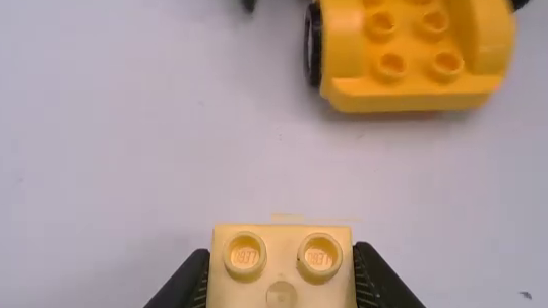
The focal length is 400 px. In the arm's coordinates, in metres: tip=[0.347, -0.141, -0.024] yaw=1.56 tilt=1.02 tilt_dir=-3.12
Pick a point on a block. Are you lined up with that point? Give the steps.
Block: pixel (281, 296)
Spot straight below the gripper: (282, 270)
Error right in the image: about 0.000 m
Error up in the image: about -0.008 m
Image right, in the arm's axes = (cos(yaw), sin(yaw)) = (cos(1.56), sin(1.56)) = (0.011, 1.000)
Image up, in the arm's axes = (-sin(yaw), cos(yaw)) = (-1.000, 0.011)
Move = error right * image right + error up * image up = 0.000 * (0.011, 1.000) + (-0.008) * (-1.000, 0.011) = (0.008, 0.000) m
Goal = tip + move = (0.347, -0.141) + (0.008, 0.000) = (0.355, -0.141) m
Length of the move = sqrt(0.008^2 + 0.000^2) = 0.008 m
Lined up (within 0.02 m)? 0.008 < 0.02, so yes
